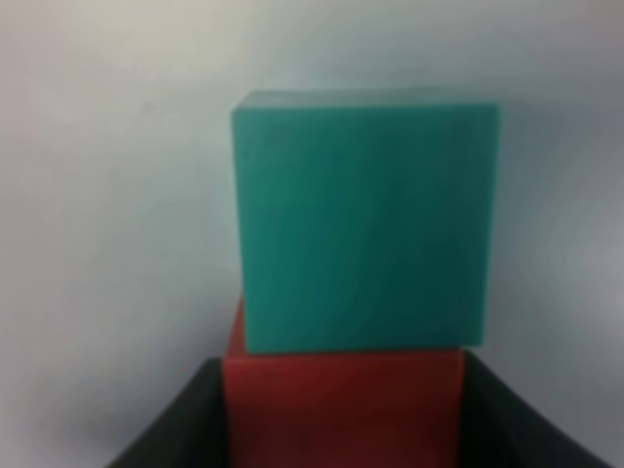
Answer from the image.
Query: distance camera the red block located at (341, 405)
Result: That's 0.104 m.
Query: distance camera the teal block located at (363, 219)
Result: That's 0.094 m.
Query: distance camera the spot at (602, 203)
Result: That's 0.133 m.
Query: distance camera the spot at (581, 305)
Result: That's 0.140 m.
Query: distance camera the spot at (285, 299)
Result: That's 0.099 m.
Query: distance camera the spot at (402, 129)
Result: That's 0.090 m.
